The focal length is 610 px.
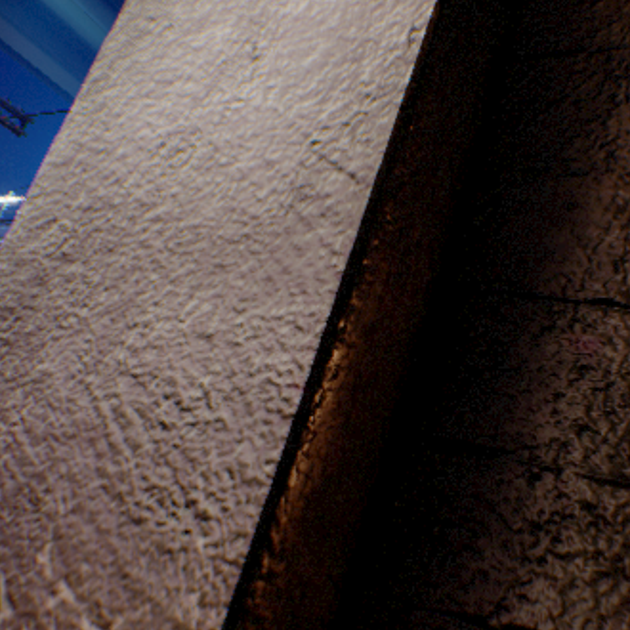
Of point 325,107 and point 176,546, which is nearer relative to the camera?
point 176,546

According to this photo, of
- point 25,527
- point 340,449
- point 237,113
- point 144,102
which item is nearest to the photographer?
point 340,449

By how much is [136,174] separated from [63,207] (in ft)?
1.10

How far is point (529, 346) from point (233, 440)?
0.74 meters

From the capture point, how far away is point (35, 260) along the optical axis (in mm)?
2215

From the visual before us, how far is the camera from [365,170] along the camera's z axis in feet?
4.93

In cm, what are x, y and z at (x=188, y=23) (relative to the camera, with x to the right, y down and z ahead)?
(-42, -100, 234)

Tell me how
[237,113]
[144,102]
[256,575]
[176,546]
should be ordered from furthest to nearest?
[144,102]
[237,113]
[176,546]
[256,575]

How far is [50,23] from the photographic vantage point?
145ft

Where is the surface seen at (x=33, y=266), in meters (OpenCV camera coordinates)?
(-0.89, -0.14, 2.21)

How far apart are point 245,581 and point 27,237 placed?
1.57 metres

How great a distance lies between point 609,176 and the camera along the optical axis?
155cm

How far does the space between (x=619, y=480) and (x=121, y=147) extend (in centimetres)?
186

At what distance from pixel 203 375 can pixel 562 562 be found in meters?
0.93

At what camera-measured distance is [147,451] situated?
59.5 inches

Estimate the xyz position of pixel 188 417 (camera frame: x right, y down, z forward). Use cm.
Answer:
(-29, 25, 148)

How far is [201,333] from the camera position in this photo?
62.4 inches

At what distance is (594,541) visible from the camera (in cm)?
121

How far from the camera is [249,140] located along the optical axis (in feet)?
6.00

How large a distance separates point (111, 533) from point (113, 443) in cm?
23

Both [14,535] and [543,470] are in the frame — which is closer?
[543,470]

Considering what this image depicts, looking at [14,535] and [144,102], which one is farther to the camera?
[144,102]

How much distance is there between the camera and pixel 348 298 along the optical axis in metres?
1.42
